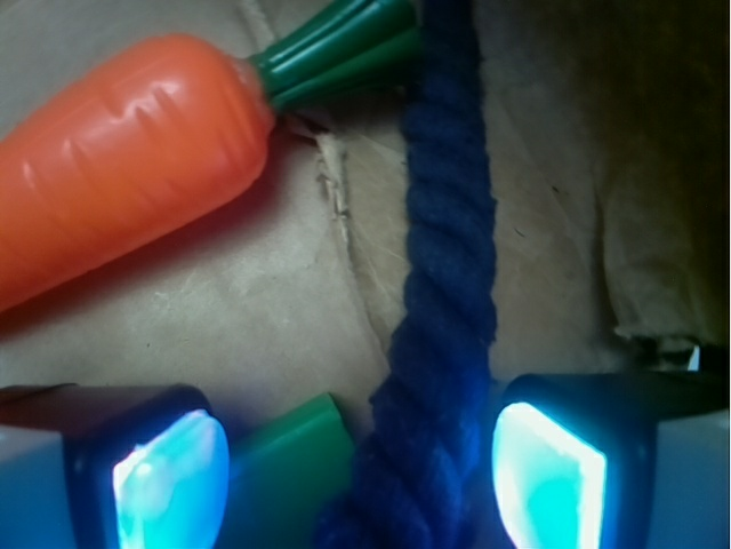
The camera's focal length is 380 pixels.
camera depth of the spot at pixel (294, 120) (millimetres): 84
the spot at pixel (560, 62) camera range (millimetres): 88
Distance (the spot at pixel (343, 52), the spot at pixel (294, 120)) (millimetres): 19
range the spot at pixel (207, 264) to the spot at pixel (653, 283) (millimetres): 97
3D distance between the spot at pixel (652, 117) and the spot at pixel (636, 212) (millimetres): 21
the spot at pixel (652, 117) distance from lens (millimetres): 77
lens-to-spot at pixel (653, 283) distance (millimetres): 78
